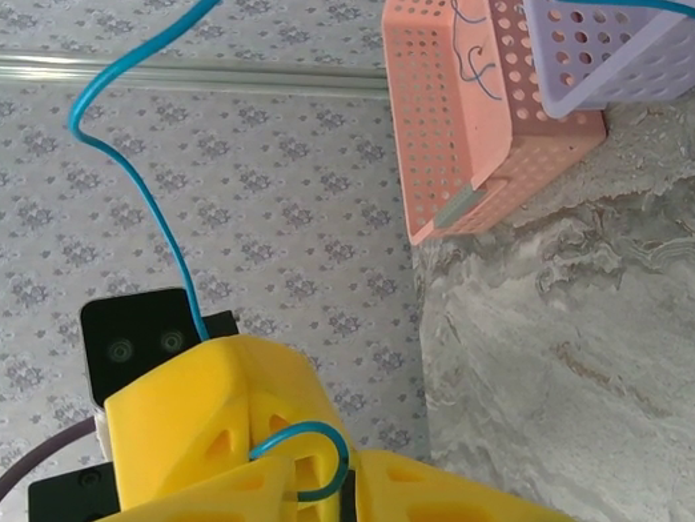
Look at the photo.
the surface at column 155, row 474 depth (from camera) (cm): 9.3
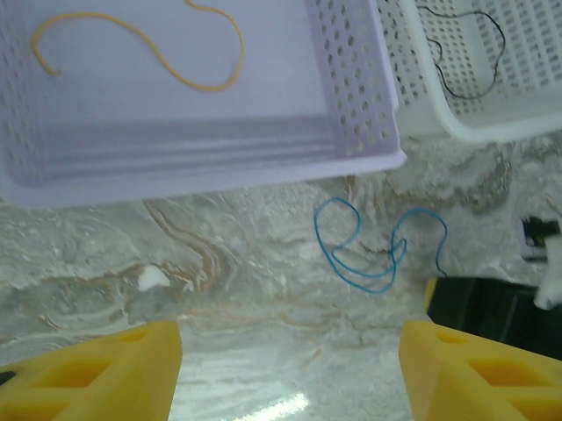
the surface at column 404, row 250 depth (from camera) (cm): 35.3
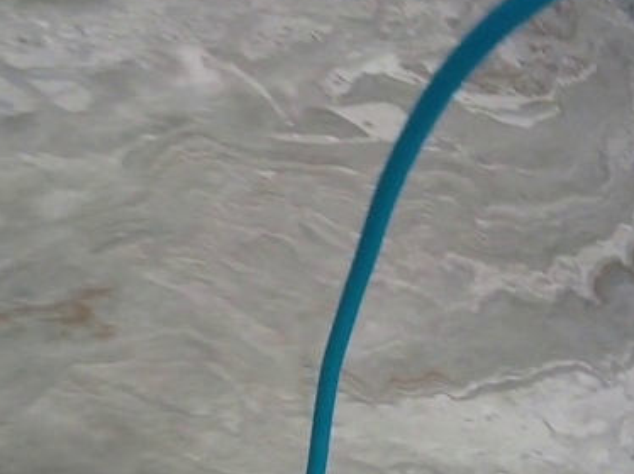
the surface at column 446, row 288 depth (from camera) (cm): 21.4
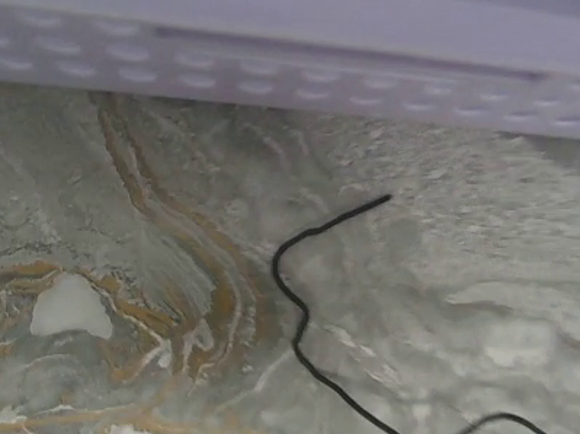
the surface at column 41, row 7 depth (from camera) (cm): 8.7
